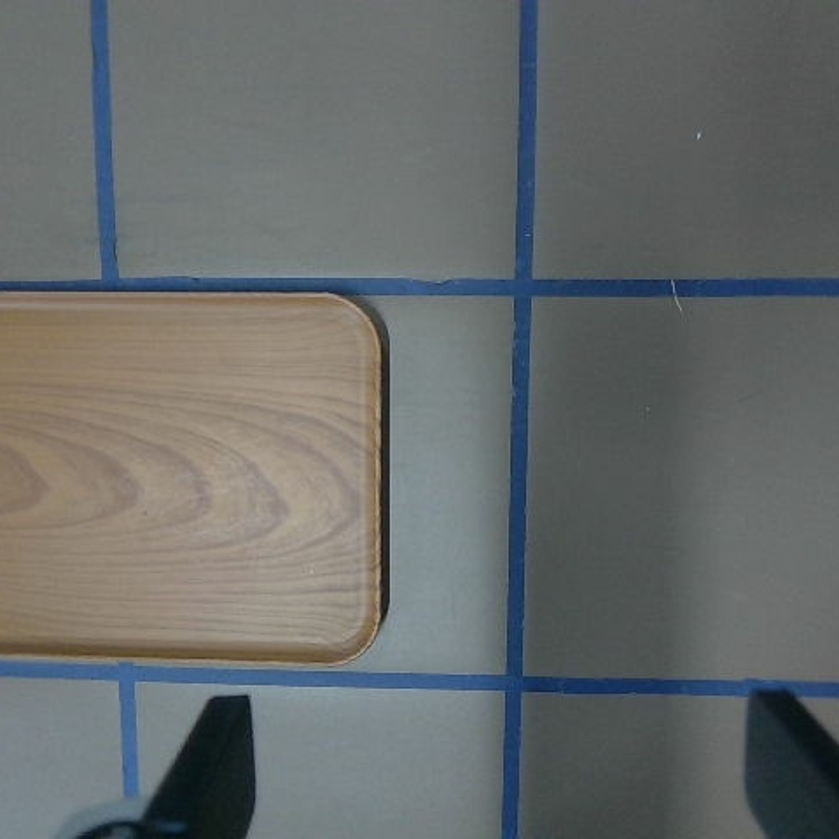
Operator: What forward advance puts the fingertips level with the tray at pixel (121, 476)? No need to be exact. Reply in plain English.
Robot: The remaining forward travel before the fingers are even with the tray at pixel (121, 476) is 13 inches.
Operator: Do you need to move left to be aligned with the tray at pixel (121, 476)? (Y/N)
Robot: Y
